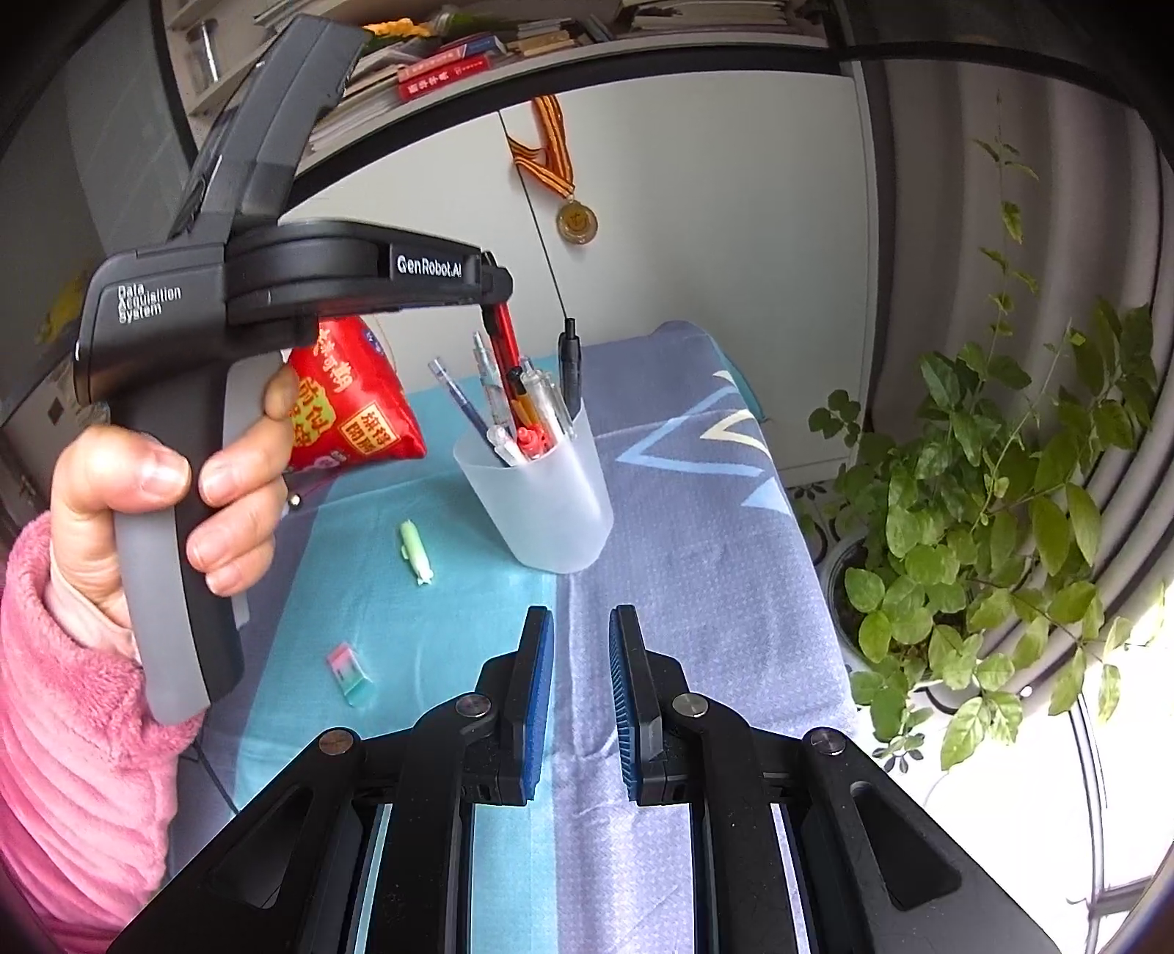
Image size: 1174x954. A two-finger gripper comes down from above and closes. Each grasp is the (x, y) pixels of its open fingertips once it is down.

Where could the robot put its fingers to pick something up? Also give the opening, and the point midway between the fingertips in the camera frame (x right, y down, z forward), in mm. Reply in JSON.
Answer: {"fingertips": [[331, 690], [373, 654]], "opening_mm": 42, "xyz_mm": [-154, 114, 258]}

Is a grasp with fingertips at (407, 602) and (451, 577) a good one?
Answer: No

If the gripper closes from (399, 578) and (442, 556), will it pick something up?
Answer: Yes

